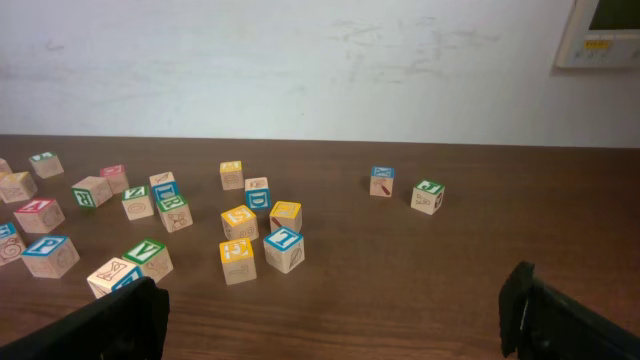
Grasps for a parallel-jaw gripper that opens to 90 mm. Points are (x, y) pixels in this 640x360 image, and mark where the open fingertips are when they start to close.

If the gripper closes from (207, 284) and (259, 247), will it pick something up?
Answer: Yes

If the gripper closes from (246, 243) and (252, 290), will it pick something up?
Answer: Yes

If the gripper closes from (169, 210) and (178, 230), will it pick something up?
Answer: Yes

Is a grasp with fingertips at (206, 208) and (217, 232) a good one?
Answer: No

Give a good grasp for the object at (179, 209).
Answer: [[151, 224], [195, 208]]

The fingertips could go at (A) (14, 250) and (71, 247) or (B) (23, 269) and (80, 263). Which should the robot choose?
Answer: B

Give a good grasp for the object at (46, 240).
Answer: [[20, 281], [82, 245]]

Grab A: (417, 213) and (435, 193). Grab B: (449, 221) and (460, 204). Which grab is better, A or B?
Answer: A

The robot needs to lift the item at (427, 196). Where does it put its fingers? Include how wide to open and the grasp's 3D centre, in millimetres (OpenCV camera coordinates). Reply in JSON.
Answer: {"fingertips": [[394, 201], [455, 199]], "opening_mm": 82, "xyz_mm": [144, 28, 431]}

